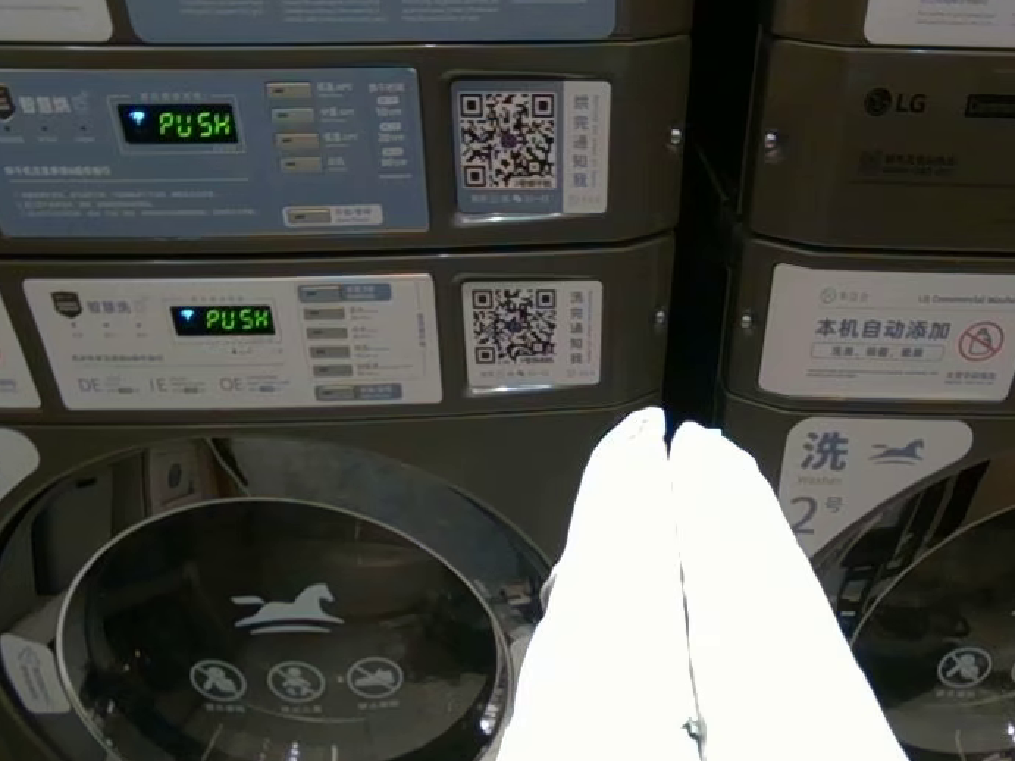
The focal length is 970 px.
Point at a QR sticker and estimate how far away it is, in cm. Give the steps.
Position in the image: (510, 118)
Opposite edges: (460, 140), (557, 140)
Apparent size = 557 − 460 = 97 px
True size ≈ 6.2 cm
Depth = focal length × true size ÷ apparent size = 970 × 6.2 ÷ 97 = 62.0 cm
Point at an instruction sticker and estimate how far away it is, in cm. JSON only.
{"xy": [876, 334], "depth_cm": 71.4}
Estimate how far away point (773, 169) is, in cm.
65.9
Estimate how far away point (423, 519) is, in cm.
81.6
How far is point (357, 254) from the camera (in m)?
0.656
